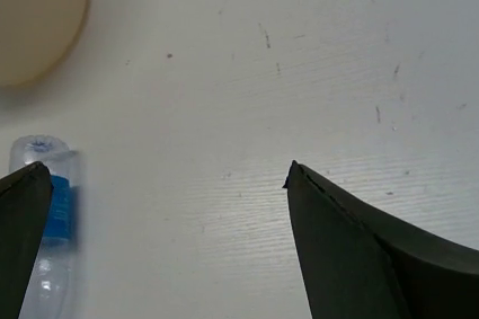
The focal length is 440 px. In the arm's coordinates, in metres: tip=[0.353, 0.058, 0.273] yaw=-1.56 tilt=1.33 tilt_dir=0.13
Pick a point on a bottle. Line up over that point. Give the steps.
Bottle: pixel (43, 303)
Spot straight below the gripper: (312, 261)
Error right in the picture ≈ -0.261 m
Error up in the picture ≈ -0.032 m
Picture right, in the arm's axes = (cos(yaw), sin(yaw)) = (cos(-1.56), sin(-1.56)) = (0.011, -1.000)
Picture up, in the arm's axes = (-sin(yaw), cos(yaw)) = (1.000, 0.011)
Move = error right × picture right + error up × picture up = -0.261 × (0.011, -1.000) + (-0.032) × (1.000, 0.011) = (-0.035, 0.261) m
New position = tip + move = (0.353, 0.058) + (-0.035, 0.261) = (0.318, 0.319) m
Length of the move = √((-0.035)² + 0.261²) = 0.263 m
Already lined up (within 0.02 m)? 0.263 ≥ 0.02, so no
